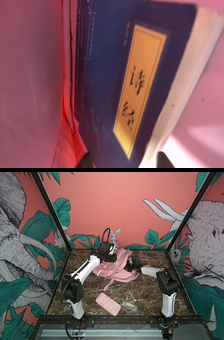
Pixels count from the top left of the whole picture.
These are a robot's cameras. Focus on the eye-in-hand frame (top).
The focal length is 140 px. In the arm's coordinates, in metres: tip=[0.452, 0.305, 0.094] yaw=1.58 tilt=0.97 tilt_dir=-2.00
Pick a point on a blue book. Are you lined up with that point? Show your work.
Blue book: at (109, 51)
Going straight down, the gripper lands at: (136, 151)
Offset right in the picture: about -0.031 m
Offset up in the picture: about 0.073 m
Picture right, in the arm's axes = (cos(yaw), sin(yaw)) = (cos(1.58), sin(1.58)) = (-0.009, 1.000)
Picture up, in the arm's axes = (-sin(yaw), cos(yaw)) = (-1.000, -0.009)
Move = offset right * picture right + offset up * picture up = -0.031 * (-0.009, 1.000) + 0.073 * (-1.000, -0.009) = (-0.073, -0.032) m
Goal = tip + move = (0.452, 0.305) + (-0.073, -0.032) = (0.379, 0.273) m
Distance to move = sqrt((-0.073)^2 + (-0.032)^2) = 0.080 m
Lined up (within 0.02 m)? 0.080 >= 0.02, so no
